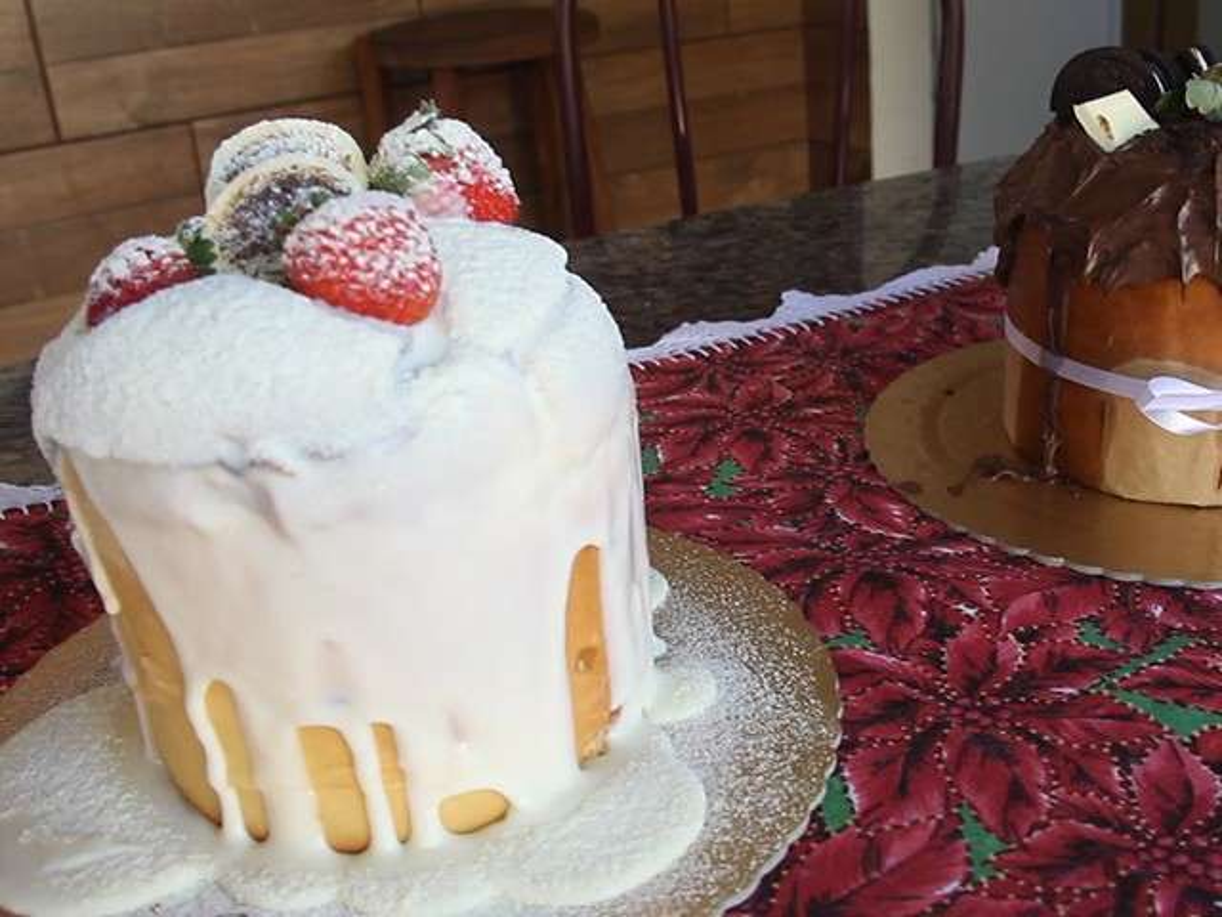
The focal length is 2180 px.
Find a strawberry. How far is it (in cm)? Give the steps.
Position in the image: (365, 258)
Edges: (289, 234), (440, 281)
Size in the image = √((440 − 289)² + (281 − 234)²) = 158 px
Actual size ≈ 4.2 cm
Distance = focal length × actual size / size in the image = 2180 × 4.2 / 158 = 57.9 cm
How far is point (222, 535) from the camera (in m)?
0.585
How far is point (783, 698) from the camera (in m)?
0.671
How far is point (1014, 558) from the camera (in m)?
0.758
